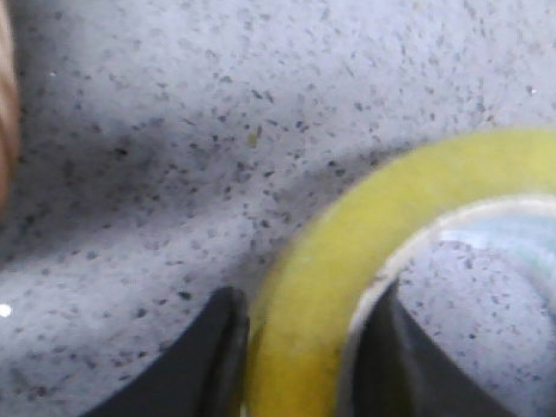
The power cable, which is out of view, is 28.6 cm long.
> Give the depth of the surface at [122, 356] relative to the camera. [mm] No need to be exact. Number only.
147
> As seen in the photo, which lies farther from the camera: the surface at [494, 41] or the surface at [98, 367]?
surface at [494, 41]
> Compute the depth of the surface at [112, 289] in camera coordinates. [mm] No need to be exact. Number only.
149
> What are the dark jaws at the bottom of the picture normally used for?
Gripping and holding objects.
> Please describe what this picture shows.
The picture is a close view of a curved yellow rim on a pale, dark-speckled surface, with blurred dark jaws at the bottom and part of a tan object at the left edge.
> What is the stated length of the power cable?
The stated length of the power cable is 28.6 cm.
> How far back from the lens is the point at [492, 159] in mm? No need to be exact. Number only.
117
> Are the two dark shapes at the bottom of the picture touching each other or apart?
They are apart, on either side of the rim.
